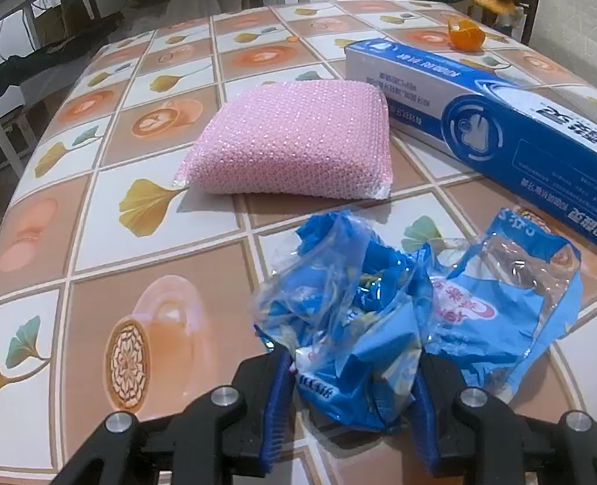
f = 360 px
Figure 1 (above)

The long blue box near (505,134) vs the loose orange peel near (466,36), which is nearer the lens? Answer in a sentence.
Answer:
The nearer one is the long blue box.
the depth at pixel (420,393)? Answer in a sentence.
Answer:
Pixel (420,393) sits about 81 millimetres away.
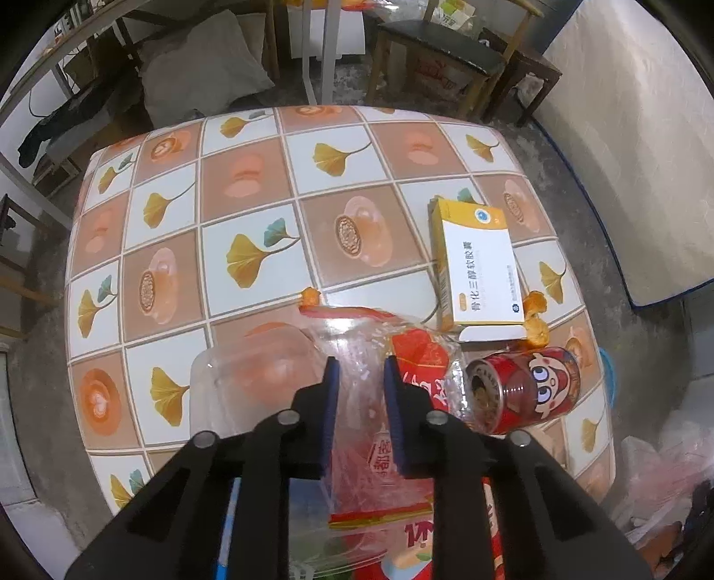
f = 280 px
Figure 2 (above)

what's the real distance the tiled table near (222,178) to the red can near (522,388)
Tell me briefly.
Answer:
Estimated: 325 millimetres.
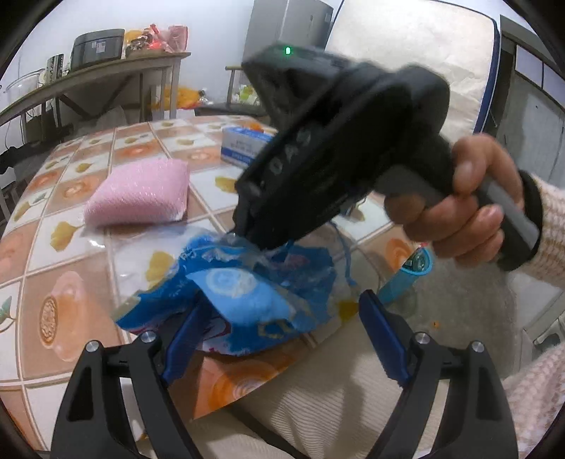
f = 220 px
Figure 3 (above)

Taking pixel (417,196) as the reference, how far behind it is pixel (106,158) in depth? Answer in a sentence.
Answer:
It's 164 millimetres deeper.
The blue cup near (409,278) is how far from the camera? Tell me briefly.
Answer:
593 millimetres or so.
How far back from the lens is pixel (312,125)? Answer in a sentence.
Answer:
It's roughly 80 millimetres from the lens.
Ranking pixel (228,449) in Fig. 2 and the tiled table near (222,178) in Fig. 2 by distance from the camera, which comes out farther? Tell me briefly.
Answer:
The tiled table near (222,178) in Fig. 2, by depth.
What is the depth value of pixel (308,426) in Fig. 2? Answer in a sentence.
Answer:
Pixel (308,426) in Fig. 2 sits about 75 millimetres away.
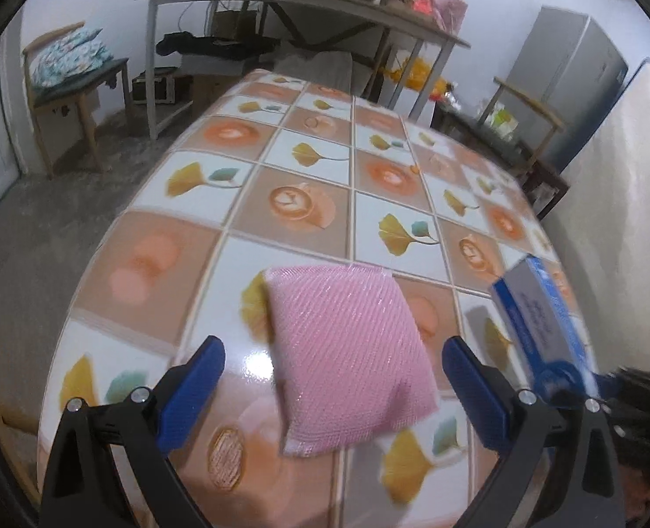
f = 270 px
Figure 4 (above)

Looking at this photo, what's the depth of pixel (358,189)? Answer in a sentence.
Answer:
It's 276 millimetres away.
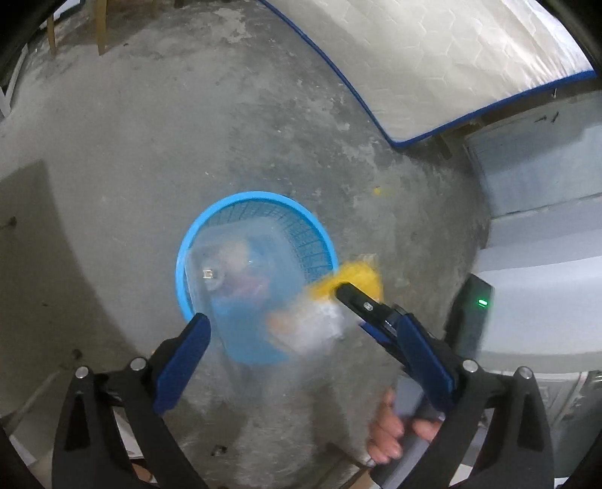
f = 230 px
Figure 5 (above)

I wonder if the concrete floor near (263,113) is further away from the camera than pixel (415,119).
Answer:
No
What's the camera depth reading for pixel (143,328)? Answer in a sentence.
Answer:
It's about 392 millimetres away.
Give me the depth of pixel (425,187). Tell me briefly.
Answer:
Looks like 974 millimetres.
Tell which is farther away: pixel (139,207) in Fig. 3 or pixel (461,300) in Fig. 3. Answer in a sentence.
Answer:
It would be pixel (461,300) in Fig. 3.
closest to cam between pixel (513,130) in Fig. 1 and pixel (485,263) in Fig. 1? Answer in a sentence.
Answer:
The closer one is pixel (485,263) in Fig. 1.
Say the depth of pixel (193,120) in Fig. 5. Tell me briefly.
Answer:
Around 488 millimetres.
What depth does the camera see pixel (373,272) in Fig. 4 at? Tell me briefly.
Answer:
Roughly 178 millimetres from the viewpoint.
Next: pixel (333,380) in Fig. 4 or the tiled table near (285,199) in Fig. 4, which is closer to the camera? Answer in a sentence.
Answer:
Pixel (333,380) in Fig. 4 sits closer.
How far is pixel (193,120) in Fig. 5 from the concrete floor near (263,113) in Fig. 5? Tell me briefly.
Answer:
Estimated: 210 millimetres.
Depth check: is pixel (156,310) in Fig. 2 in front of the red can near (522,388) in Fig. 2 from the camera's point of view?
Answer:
No
